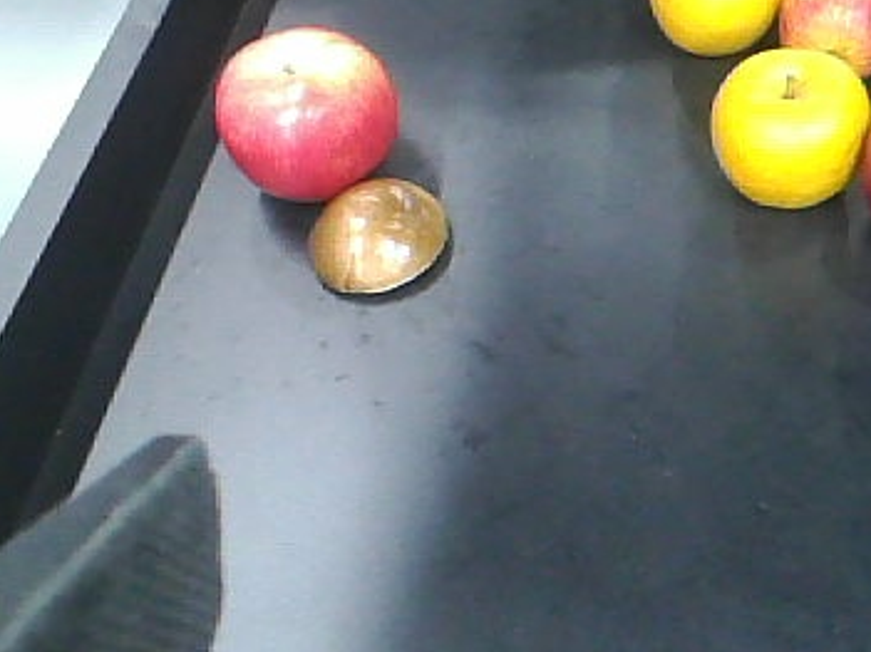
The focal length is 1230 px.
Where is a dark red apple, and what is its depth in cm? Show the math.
Location: (303, 97)
Edges: (235, 157), (381, 59)
Size in pixels = sqrt((381 - 235)^2 + (157 - 59)^2) = 176 px
True size: about 9.0 cm
Depth = focal length * true size / size in pixels = 1230 * 9.0 / 176 = 62.9 cm
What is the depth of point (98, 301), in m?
0.620
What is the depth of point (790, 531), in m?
0.514
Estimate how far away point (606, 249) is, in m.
0.634
